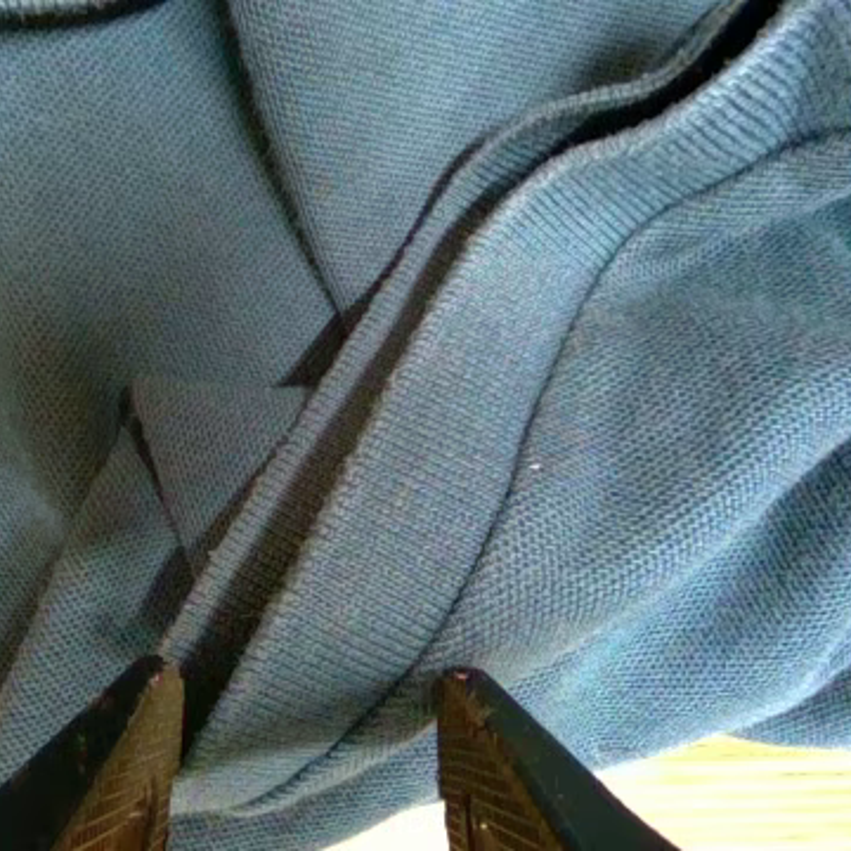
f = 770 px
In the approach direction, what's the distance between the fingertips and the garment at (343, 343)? 1.8 in
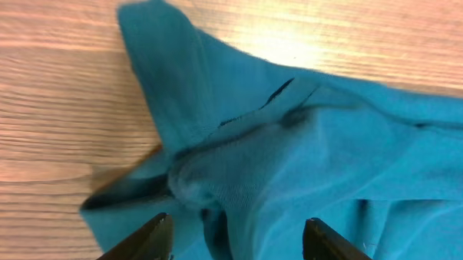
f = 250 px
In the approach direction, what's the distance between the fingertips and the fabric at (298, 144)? 3.6 in
